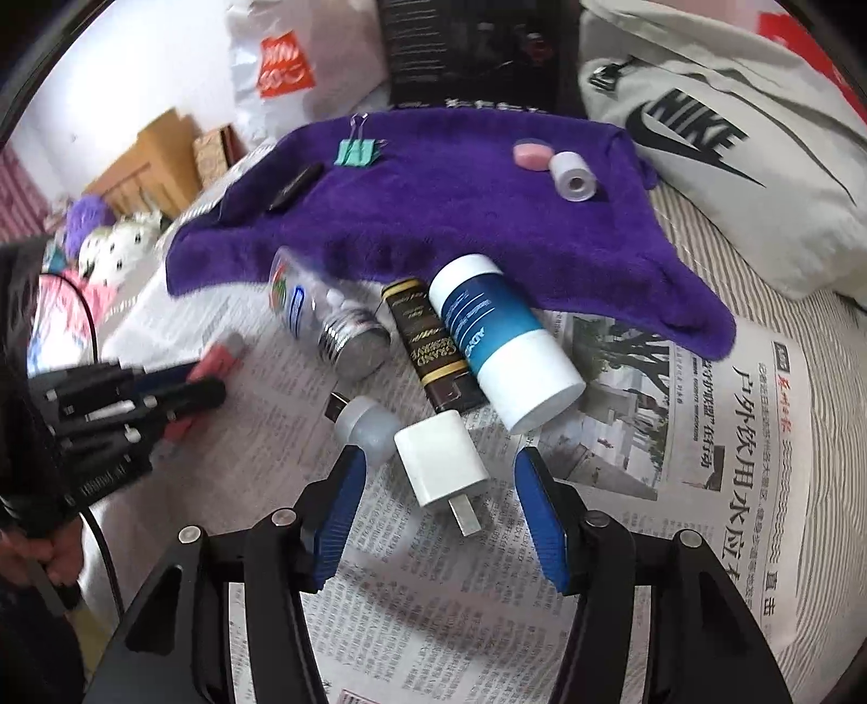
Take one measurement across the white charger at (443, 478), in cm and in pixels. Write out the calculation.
Physical size ≈ 2.4 cm
Edge pixels: (414, 491), (482, 462)
Size in pixels = √((482 − 414)² + (491 − 462)²) = 74 px
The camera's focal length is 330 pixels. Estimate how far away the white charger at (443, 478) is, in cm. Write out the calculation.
Distance from the camera = focal length × physical size / size in pixels = 330 × 2.4 / 74 = 10.7 cm
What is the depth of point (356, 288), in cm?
18.6
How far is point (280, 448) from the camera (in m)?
0.141
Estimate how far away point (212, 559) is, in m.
0.056
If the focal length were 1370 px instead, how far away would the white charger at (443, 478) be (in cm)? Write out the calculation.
Distance from the camera = focal length × physical size / size in pixels = 1370 × 2.4 / 74 = 44.4 cm
